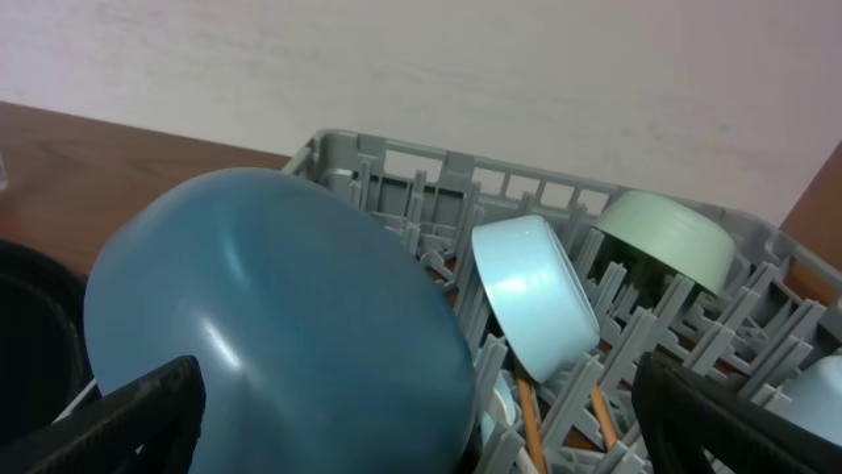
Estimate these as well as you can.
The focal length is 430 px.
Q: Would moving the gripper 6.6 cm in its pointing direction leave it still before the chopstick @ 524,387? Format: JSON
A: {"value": true}
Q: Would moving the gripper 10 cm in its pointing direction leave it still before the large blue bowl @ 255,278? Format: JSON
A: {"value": false}
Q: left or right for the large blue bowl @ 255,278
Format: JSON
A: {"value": "left"}
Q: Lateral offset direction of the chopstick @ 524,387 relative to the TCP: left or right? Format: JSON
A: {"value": "right"}
